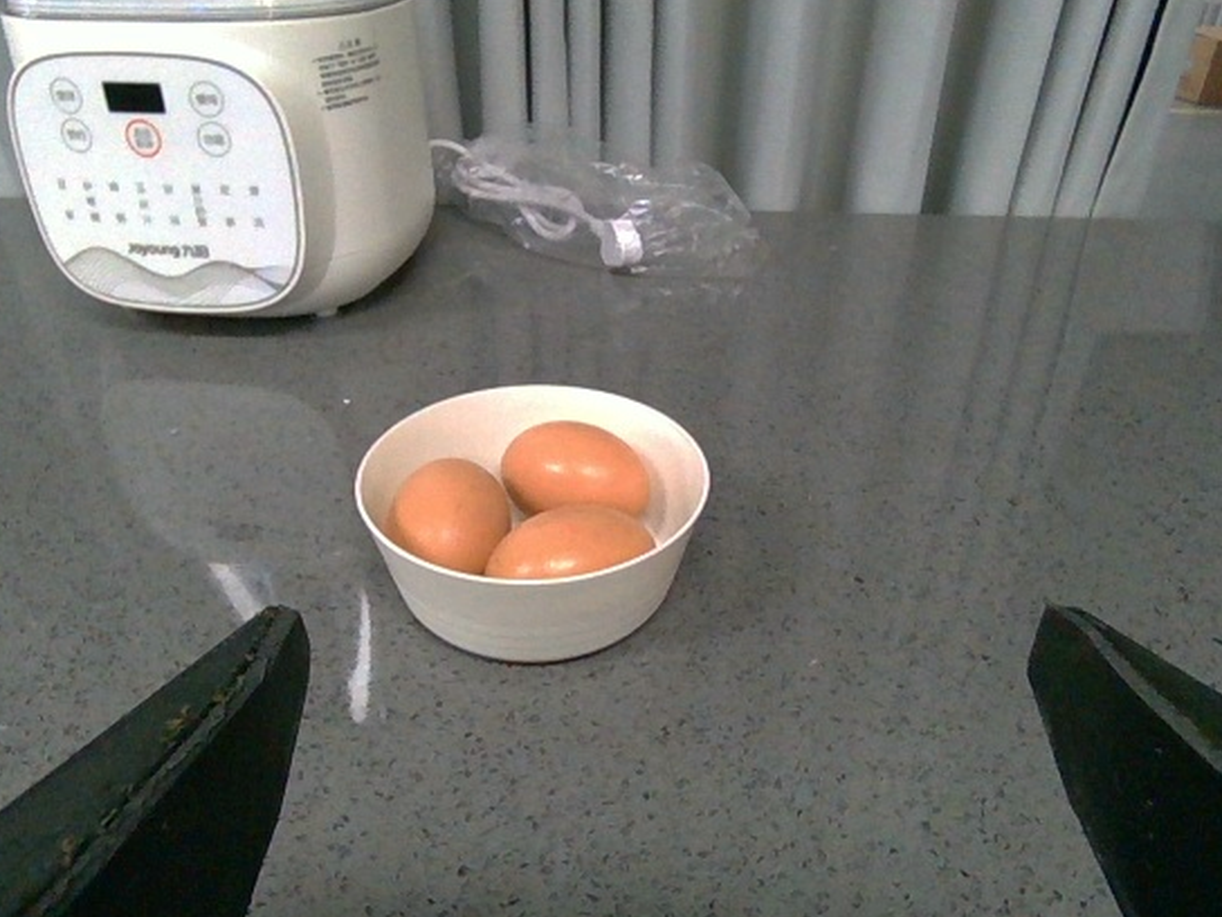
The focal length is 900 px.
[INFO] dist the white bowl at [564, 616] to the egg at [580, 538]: 2.5 cm
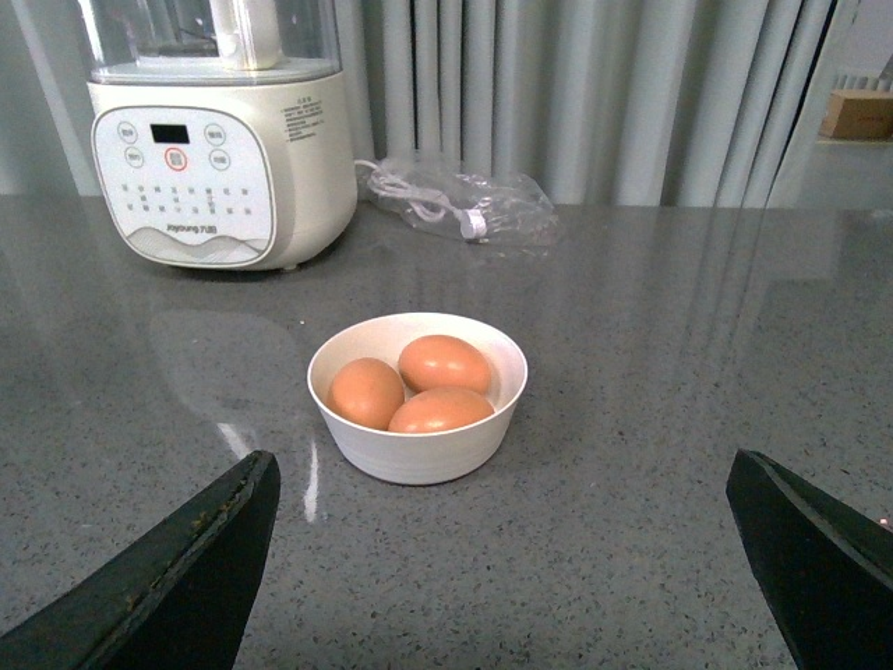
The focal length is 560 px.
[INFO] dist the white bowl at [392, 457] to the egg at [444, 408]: 3.5 cm
